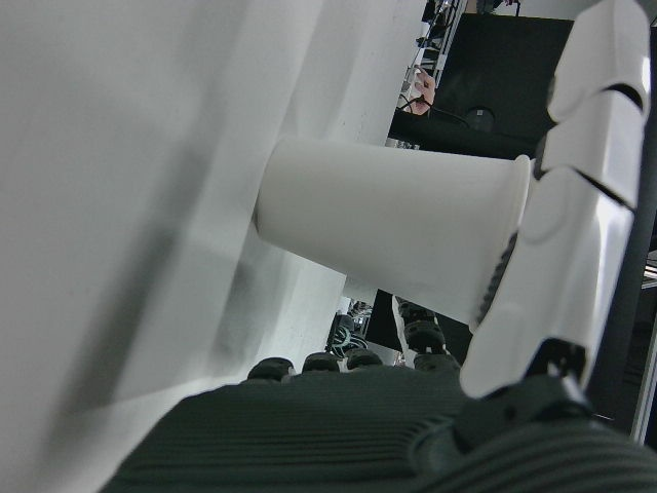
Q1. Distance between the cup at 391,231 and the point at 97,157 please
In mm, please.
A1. About 97 mm.

